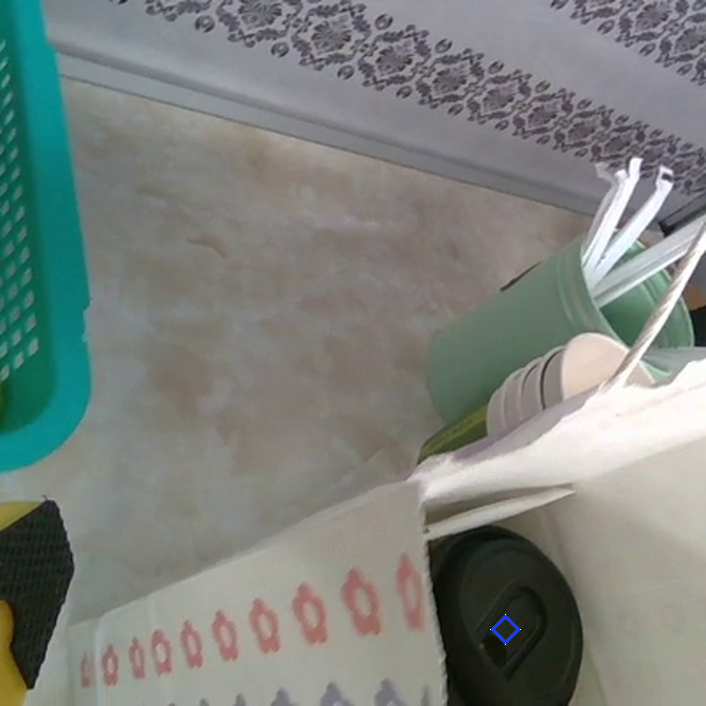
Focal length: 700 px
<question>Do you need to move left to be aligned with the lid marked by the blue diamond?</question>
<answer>no</answer>
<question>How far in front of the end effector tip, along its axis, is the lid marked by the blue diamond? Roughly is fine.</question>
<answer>approx. 5 inches</answer>
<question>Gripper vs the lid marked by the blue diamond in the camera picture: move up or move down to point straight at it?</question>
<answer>down</answer>
